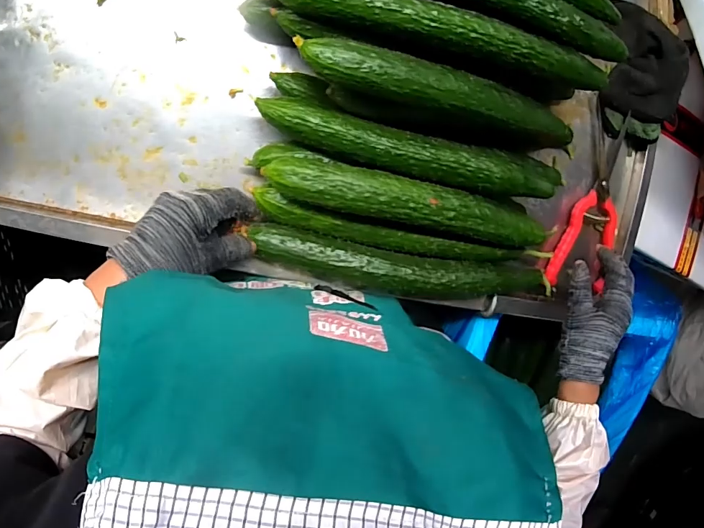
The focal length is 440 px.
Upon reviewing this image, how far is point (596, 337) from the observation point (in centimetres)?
37.8

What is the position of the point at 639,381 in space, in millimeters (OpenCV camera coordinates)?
(525, 212, 651)

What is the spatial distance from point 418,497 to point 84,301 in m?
0.250

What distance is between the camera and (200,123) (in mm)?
364

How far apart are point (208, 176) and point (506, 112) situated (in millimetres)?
266

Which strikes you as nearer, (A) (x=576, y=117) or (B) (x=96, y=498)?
(B) (x=96, y=498)

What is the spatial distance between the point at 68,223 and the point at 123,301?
0.193 m

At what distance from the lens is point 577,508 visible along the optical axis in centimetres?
34.7

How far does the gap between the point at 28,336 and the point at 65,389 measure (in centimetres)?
4.7

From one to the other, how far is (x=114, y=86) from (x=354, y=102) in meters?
0.220

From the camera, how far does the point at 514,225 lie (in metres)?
0.386

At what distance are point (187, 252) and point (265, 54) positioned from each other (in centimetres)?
19.4

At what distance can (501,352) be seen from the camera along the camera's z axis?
70.2 cm

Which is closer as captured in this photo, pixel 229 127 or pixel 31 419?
pixel 31 419

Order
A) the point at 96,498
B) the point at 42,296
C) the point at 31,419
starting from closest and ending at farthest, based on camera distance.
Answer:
the point at 96,498, the point at 31,419, the point at 42,296

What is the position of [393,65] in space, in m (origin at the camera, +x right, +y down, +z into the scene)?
(0.033, -0.136, 0.284)

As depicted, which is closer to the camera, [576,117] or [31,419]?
[31,419]

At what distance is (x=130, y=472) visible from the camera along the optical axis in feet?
0.490

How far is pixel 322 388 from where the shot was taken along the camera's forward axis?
0.199 meters

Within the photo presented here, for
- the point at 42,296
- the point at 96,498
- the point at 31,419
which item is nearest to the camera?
the point at 96,498

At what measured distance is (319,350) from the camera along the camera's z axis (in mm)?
211

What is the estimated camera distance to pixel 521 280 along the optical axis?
1.407 feet

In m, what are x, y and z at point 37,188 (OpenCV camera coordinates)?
(-0.303, -0.071, 0.346)
